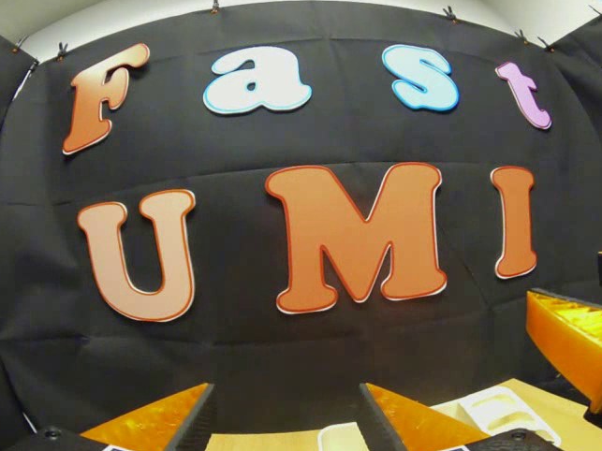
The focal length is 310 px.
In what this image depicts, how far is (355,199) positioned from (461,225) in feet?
0.904

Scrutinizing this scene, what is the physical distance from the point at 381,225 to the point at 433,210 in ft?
0.442

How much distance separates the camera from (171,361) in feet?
1.949

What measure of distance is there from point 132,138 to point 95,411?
0.840 meters

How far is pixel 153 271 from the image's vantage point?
0.587 metres

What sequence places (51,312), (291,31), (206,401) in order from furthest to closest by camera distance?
(291,31)
(51,312)
(206,401)

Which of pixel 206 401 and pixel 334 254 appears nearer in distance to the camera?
pixel 206 401

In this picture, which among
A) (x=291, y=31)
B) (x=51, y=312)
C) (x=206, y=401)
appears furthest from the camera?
(x=291, y=31)

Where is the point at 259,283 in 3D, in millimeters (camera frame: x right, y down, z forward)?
(-84, 134, 598)

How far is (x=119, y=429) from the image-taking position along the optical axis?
68 mm

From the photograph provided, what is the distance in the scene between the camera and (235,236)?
1.948ft

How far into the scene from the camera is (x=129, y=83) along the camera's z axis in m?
0.601

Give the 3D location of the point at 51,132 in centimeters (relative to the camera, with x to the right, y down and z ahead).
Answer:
(-68.2, -31.8, 58.2)

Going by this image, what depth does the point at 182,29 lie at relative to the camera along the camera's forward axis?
62.7cm

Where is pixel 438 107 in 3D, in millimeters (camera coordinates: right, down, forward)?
(348, -343, 646)

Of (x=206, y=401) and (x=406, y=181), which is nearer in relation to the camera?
(x=206, y=401)

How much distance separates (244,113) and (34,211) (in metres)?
0.602

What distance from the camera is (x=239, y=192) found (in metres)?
0.596

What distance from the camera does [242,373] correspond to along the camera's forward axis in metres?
0.601

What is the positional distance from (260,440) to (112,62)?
123.6 cm

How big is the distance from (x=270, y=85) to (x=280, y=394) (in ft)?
2.702

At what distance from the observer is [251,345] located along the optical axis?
0.600 m
